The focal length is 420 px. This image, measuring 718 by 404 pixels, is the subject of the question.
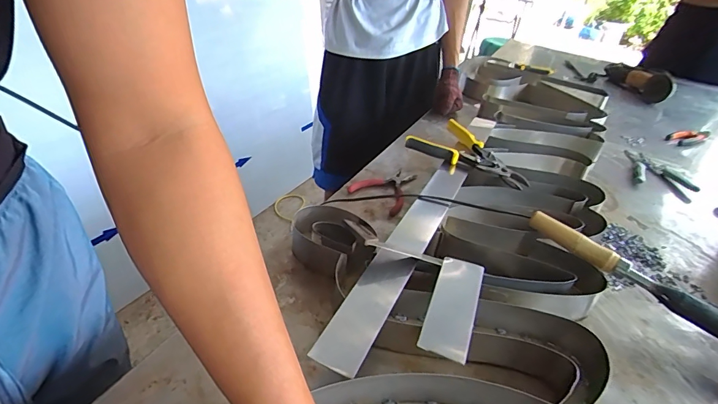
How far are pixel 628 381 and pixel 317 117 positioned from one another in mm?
921

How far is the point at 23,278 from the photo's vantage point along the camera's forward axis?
43.8 centimetres

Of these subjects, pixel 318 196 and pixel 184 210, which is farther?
pixel 318 196

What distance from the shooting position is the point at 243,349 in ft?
0.895

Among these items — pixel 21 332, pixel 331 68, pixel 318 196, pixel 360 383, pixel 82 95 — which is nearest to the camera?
pixel 82 95

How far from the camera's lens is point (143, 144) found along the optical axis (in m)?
0.282

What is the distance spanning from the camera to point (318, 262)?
562 mm

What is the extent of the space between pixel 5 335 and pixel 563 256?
0.685m

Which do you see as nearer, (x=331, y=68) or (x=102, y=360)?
(x=102, y=360)

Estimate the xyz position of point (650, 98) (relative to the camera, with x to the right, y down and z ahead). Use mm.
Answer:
(1020, -363, 1457)

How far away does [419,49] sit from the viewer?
106.8cm

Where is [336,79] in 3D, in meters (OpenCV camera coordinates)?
(-0.062, -0.331, 1.122)

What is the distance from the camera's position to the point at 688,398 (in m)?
0.497

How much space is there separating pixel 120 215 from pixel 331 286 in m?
0.308

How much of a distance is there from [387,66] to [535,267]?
2.300ft

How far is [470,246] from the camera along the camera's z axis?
61.6 cm

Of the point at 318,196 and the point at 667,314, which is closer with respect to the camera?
the point at 667,314

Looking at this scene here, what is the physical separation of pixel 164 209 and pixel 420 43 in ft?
3.078

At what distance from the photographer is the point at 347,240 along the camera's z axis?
57.5cm

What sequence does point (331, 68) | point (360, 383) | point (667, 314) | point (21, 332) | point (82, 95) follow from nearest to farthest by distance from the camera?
point (82, 95) → point (360, 383) → point (21, 332) → point (667, 314) → point (331, 68)

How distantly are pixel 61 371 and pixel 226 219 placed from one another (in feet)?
1.225

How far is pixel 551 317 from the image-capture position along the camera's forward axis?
506 mm

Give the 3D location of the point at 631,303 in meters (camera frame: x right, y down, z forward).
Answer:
(0.408, 0.151, 0.623)
